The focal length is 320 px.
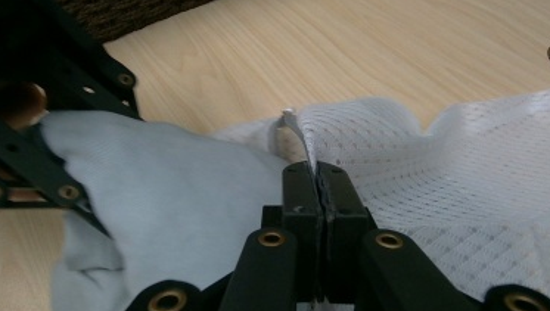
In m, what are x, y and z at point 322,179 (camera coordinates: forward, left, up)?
(0.104, -0.015, -0.008)

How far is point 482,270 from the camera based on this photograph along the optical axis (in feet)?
0.598

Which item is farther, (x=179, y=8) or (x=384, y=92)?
(x=179, y=8)

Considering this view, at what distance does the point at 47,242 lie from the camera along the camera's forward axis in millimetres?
212

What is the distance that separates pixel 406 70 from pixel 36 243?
31.0 centimetres

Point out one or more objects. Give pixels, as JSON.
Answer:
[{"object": "garment", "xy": [173, 201]}, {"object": "mesh", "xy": [484, 179]}]

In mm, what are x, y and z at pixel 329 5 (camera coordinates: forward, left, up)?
(339, -58, 158)

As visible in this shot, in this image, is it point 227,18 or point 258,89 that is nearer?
point 258,89

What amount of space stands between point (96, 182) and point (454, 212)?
205 mm

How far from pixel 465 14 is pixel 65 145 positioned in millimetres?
356

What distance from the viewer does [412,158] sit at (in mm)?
211

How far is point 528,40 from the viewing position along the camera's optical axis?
288mm

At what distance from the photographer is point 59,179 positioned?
12.8 cm

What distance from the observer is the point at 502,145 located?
0.223 m

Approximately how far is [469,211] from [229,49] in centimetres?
24.3

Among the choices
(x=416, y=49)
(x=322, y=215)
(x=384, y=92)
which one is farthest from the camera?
(x=416, y=49)

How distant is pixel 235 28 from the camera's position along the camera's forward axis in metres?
0.328

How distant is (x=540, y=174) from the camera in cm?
21.1
